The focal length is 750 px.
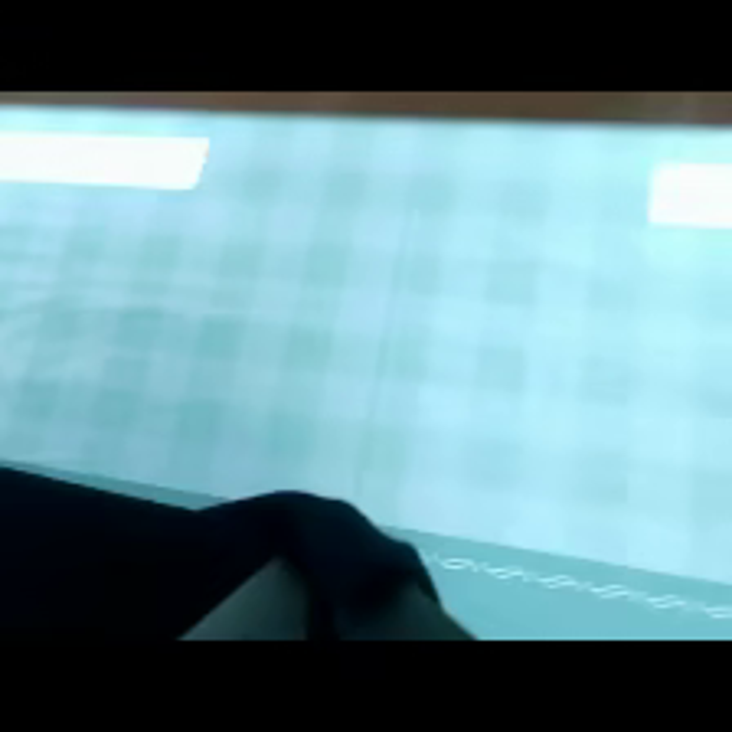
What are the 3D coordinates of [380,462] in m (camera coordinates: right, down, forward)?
(0.050, 0.044, 0.594)

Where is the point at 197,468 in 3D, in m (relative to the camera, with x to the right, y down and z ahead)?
(-0.100, 0.052, 0.622)

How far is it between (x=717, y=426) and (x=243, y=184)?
0.454 m

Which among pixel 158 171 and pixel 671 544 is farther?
pixel 158 171

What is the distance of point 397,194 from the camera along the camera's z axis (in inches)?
26.48

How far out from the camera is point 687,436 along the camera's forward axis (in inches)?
21.84

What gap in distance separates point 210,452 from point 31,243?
0.975 feet

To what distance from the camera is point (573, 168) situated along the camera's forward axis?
0.647 m

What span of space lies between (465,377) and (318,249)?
6.99 inches

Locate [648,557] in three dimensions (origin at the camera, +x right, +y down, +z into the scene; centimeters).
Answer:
(23.4, 10.6, 53.0)

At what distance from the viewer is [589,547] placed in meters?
0.541

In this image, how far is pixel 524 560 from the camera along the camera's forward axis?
549 mm

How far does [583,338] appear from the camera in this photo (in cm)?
59.8

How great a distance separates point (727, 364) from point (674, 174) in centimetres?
17.2

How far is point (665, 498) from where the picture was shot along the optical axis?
0.543 meters

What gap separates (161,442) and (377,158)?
1.065 feet

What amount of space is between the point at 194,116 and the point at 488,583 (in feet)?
1.719

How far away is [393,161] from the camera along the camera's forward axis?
0.686 m

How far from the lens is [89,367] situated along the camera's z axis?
674mm
